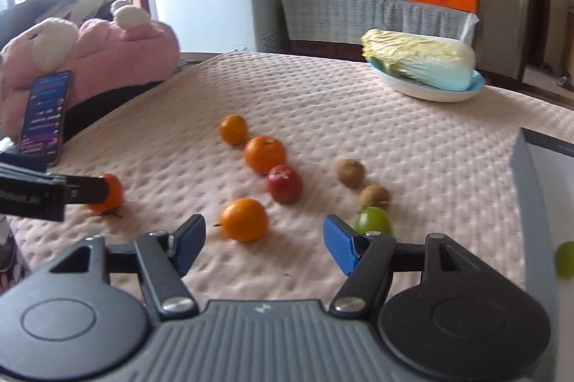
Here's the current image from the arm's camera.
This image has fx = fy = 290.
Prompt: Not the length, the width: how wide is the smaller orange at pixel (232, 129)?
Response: 0.030 m

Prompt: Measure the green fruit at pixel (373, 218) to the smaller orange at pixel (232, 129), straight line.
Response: 0.177 m

